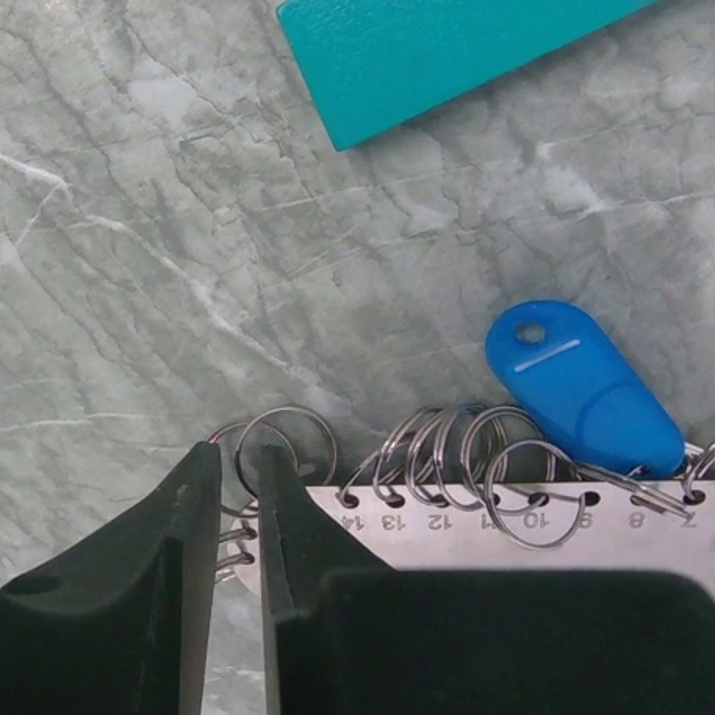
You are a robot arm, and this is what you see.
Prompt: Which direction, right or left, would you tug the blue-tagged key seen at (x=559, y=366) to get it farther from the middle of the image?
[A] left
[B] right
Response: [B] right

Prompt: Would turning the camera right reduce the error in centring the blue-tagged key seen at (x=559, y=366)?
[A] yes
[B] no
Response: [A] yes

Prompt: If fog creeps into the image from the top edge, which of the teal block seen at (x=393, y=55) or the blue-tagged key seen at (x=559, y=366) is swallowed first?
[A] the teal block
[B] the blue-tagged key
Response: [A] the teal block

